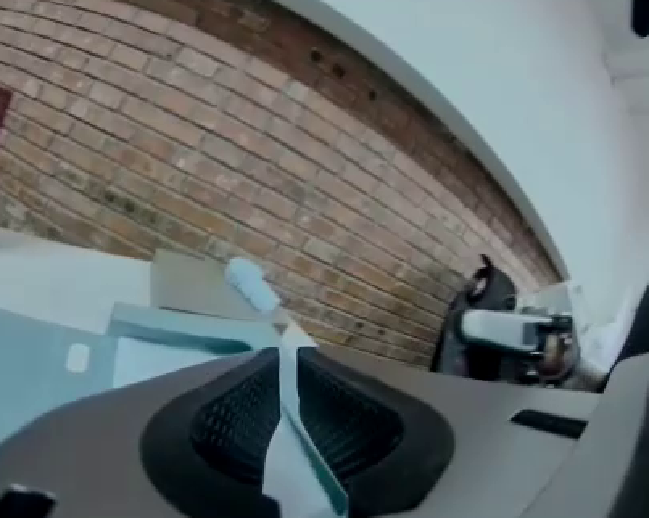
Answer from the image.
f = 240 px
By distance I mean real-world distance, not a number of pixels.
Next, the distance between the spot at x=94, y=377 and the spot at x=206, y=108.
~58.7 cm
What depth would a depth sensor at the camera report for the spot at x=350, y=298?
~79.3 cm
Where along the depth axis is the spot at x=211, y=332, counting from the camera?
~28.1 cm
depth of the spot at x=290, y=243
~66.4 cm
